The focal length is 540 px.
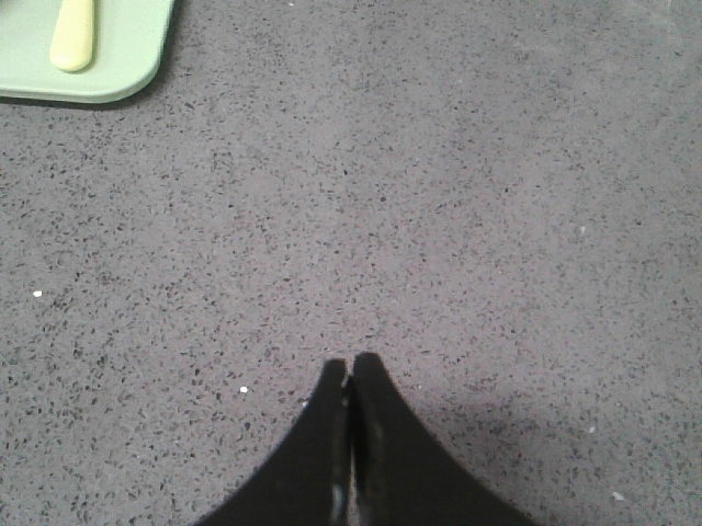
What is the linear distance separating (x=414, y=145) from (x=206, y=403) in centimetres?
18.3

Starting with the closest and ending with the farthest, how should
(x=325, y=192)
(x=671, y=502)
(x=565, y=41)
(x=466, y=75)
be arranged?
(x=671, y=502) → (x=325, y=192) → (x=466, y=75) → (x=565, y=41)

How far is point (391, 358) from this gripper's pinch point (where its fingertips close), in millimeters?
139

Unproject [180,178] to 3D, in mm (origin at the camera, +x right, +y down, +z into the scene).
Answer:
(-89, -39, 290)

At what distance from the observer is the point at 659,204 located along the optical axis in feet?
1.038

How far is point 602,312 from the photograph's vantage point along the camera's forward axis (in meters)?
0.277

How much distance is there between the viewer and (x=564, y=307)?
0.906ft

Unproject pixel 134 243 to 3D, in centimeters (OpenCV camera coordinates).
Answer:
(-10.5, -0.3, 26.8)

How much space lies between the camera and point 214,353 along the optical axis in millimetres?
245

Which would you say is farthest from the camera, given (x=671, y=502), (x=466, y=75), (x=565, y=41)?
(x=565, y=41)

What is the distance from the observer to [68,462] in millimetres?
218

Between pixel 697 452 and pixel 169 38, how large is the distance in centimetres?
36.3

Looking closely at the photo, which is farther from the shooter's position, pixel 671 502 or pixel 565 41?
pixel 565 41

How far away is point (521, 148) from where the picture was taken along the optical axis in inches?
12.82

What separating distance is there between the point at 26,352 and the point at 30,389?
0.057 feet

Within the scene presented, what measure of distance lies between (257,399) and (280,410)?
11 millimetres

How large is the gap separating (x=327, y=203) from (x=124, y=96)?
129mm

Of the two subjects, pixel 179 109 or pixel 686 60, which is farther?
pixel 686 60

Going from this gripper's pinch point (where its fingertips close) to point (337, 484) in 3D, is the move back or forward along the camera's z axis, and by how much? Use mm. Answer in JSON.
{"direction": "back", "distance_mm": 47}

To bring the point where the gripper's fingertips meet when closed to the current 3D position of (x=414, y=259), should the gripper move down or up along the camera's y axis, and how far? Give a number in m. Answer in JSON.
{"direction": "up", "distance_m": 0.027}

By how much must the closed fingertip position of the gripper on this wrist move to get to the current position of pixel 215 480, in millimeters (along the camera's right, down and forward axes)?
(-56, 61, 104)

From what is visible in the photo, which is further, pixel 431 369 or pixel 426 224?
pixel 426 224

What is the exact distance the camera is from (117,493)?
21.4 cm

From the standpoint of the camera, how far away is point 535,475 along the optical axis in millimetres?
235

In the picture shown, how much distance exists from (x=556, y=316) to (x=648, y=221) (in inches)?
3.53

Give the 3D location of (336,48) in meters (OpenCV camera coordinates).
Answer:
(-0.008, -0.131, 0.351)

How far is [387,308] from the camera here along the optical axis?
0.870 ft
